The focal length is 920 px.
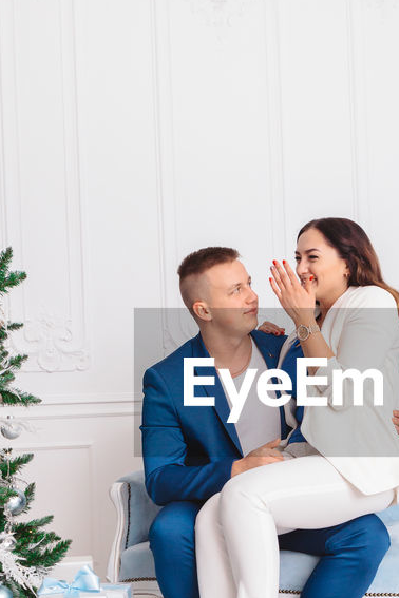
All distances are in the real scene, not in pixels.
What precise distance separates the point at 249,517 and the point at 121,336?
5.88 feet

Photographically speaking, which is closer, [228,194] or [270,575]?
[270,575]

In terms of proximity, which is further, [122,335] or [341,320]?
[122,335]

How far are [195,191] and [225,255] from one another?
1.44 metres

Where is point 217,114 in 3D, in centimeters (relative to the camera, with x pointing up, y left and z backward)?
(76, -8, -392)

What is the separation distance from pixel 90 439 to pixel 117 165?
111 centimetres

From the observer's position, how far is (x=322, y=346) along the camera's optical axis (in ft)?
7.48

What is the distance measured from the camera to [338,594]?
2152 millimetres

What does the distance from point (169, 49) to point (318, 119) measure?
688mm

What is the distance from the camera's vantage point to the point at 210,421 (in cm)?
249

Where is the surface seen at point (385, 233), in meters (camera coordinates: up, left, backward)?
(0.29, -0.82, -4.05)

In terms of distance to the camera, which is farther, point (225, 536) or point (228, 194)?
point (228, 194)

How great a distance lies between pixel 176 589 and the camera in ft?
7.22

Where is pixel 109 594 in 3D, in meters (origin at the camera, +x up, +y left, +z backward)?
(-0.71, 0.22, -2.19)

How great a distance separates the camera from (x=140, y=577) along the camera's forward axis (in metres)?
2.42

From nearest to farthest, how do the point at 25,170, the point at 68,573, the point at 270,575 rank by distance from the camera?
the point at 270,575, the point at 68,573, the point at 25,170

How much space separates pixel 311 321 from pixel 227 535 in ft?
1.90

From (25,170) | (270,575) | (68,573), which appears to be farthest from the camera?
(25,170)

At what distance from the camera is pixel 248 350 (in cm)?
257

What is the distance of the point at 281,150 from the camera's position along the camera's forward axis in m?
3.96

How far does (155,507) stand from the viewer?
101 inches

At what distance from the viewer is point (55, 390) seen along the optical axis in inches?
145

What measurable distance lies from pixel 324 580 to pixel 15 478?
845 mm
